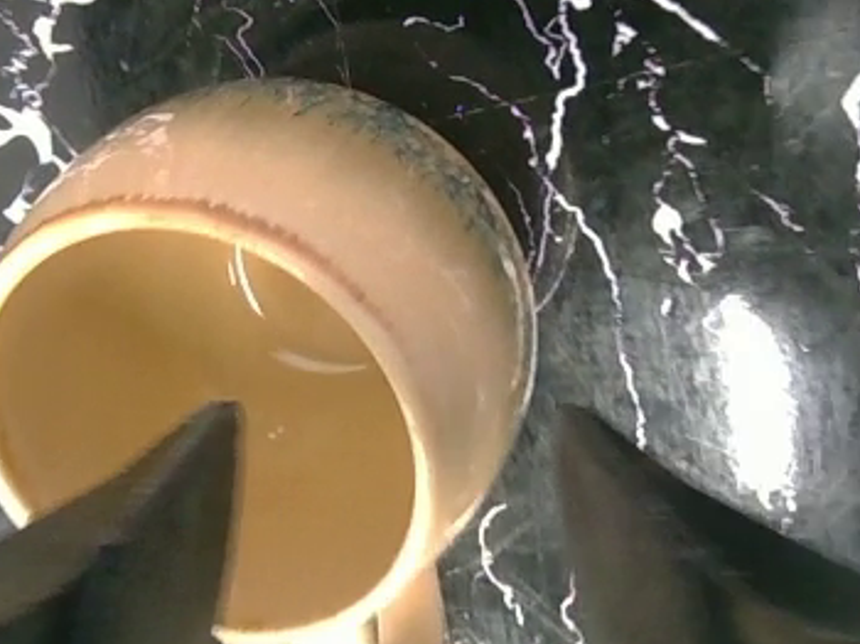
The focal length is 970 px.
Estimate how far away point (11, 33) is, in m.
0.237
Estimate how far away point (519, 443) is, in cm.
24.7
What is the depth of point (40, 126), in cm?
24.5
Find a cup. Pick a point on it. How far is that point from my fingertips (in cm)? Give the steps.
Where the fingertips would meet: at (393, 428), depth: about 14.9 cm
Cup: at (347, 229), depth: about 14.5 cm
Forward = object depth - fingertip depth = 14.5 - 14.9 = -0.4 cm
Right of the fingertips: about -0.7 cm
Down from the fingertips: about -3.0 cm
Straight-line distance = sqrt(forward^2 + right^2 + down^2) = sqrt((-0.4)^2 + (-0.7)^2 + (-3.0)^2) = 3.1 cm
